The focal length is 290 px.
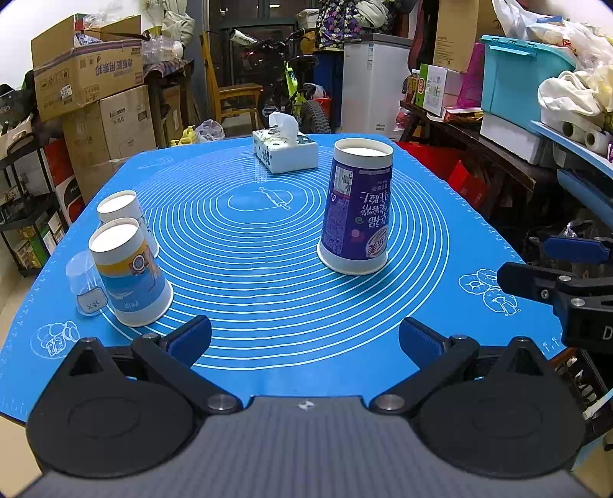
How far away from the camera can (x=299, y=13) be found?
2.10 meters

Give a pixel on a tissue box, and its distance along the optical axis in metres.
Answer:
(285, 153), 0.474 metres

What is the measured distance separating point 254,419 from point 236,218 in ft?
1.14

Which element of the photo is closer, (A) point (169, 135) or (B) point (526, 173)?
(B) point (526, 173)

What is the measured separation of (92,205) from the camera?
428mm

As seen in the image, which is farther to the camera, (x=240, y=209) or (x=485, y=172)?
(x=485, y=172)

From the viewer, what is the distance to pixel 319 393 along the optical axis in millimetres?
195

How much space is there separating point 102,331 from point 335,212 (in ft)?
0.86

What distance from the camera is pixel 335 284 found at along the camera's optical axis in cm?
28.6

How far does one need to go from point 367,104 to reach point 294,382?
1.62 metres

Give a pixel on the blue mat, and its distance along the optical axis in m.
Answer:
(267, 290), 0.278 m

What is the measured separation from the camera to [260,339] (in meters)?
0.23

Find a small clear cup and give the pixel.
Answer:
[84,285]

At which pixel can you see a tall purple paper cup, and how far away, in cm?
[358, 208], 25.7 cm

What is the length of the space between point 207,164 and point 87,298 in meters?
0.39

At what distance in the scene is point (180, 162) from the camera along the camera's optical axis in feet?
1.83

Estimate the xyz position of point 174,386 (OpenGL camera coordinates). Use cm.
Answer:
(-3.5, -3.6, -6.3)

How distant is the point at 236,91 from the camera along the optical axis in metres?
1.91

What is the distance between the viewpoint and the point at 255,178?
481mm

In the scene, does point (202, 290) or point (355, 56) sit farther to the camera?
point (355, 56)

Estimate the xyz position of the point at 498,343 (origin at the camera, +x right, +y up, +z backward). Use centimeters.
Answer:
(18.4, -8.9, -21.9)
